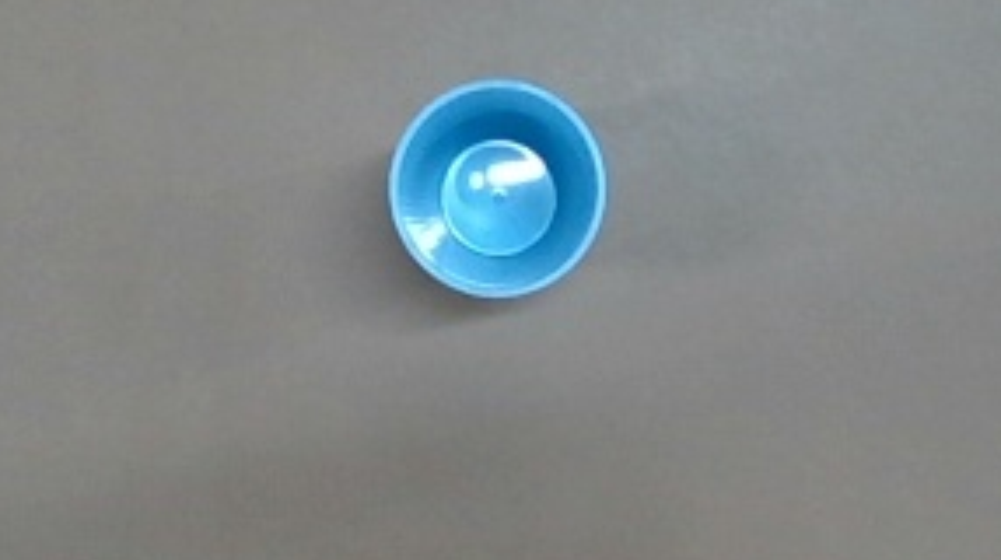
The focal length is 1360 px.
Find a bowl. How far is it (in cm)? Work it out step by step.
Pixel: (495, 173)
Endpoints: (390, 189), (603, 189)
Size in the image = 603 - 390 = 213 px
Real size ≈ 8.7 cm
Depth = focal length · real size / size in the image = 1360 · 8.7 / 213 = 55.5 cm
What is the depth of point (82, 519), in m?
0.65
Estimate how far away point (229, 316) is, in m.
0.63
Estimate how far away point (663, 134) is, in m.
0.62
